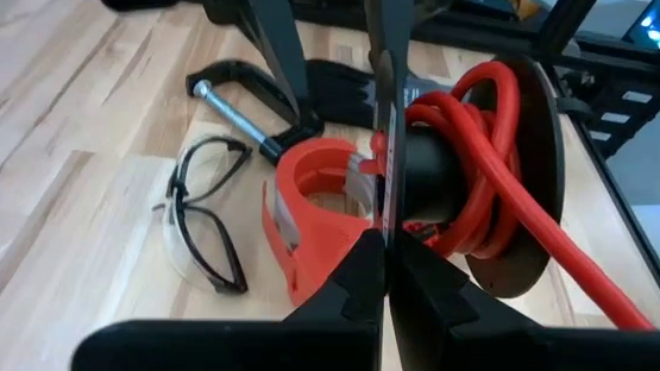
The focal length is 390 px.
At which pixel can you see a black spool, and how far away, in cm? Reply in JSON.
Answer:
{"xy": [457, 178], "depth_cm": 11.5}

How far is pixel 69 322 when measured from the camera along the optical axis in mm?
255

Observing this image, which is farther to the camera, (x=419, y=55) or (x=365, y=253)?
(x=419, y=55)

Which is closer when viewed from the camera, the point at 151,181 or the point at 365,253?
the point at 365,253

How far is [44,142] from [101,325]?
0.18 m

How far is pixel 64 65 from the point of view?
407 mm

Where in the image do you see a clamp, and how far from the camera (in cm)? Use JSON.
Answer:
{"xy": [228, 109], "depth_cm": 38.2}

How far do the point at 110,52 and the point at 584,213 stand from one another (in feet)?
1.76

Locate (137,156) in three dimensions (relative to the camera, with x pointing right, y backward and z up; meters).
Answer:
(-0.171, -0.346, 0.026)

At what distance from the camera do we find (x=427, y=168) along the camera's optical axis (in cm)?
11.4

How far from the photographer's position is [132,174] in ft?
1.09

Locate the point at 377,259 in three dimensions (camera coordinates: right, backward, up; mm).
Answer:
(10, -82, -16)

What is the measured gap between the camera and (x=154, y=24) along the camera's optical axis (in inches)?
18.79

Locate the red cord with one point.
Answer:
[492,107]

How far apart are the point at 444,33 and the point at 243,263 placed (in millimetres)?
434

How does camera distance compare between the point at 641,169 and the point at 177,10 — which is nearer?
the point at 177,10

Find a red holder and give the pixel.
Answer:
(315, 203)

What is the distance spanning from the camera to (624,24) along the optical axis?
2.52 m

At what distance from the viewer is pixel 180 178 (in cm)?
28.8

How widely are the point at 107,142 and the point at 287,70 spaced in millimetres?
301

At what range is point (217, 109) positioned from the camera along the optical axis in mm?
398
